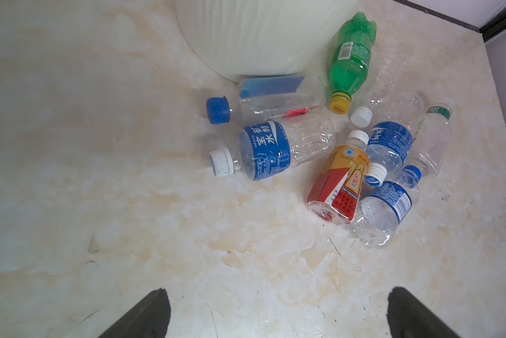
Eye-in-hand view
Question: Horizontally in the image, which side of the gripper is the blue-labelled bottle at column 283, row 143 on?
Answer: right

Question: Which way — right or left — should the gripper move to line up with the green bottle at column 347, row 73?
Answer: right

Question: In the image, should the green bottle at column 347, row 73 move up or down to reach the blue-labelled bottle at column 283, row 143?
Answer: down

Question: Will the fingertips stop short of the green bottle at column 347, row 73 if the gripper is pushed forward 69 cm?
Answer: no

